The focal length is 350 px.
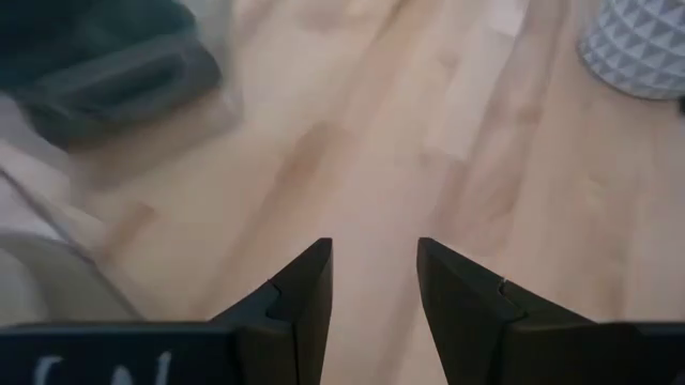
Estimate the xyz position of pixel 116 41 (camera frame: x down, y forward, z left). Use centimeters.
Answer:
(-13.0, 28.6, 19.1)

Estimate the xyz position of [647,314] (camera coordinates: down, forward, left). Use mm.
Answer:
(88, 255, -225)

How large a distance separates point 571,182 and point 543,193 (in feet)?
0.105

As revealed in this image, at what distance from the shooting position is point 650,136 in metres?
0.336

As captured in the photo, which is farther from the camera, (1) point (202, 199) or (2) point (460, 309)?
(1) point (202, 199)

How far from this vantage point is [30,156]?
264mm

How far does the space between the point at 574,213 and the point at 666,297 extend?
87mm

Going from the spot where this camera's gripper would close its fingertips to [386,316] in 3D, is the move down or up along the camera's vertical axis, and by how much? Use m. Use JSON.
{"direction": "down", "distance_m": 0.063}

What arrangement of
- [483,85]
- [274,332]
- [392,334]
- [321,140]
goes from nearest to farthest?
1. [274,332]
2. [392,334]
3. [321,140]
4. [483,85]

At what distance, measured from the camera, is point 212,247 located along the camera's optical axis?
249 millimetres

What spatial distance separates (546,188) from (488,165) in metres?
0.053

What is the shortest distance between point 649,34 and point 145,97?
452 millimetres

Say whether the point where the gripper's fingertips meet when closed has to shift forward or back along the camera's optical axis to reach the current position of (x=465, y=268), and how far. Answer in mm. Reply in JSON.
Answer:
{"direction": "back", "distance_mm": 29}

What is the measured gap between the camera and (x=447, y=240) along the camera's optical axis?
268mm

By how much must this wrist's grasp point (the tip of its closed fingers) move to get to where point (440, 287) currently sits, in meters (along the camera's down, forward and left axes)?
(0.003, -0.025, -0.013)

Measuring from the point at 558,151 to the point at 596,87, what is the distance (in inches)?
4.28

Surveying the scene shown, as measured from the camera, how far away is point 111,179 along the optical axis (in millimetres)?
264

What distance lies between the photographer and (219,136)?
292mm

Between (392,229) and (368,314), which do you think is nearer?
(368,314)

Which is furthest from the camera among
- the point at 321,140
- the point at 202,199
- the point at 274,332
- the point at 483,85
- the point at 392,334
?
the point at 483,85

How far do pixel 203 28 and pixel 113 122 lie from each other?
0.135 meters

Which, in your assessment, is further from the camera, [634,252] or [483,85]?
[483,85]

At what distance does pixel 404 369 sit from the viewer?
8.82 inches

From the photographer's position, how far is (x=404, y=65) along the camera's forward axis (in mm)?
350

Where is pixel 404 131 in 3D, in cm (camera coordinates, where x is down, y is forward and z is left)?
(-5.9, 31.2, -5.3)

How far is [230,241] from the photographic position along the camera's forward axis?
252 millimetres

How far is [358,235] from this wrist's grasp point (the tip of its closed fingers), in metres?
0.154
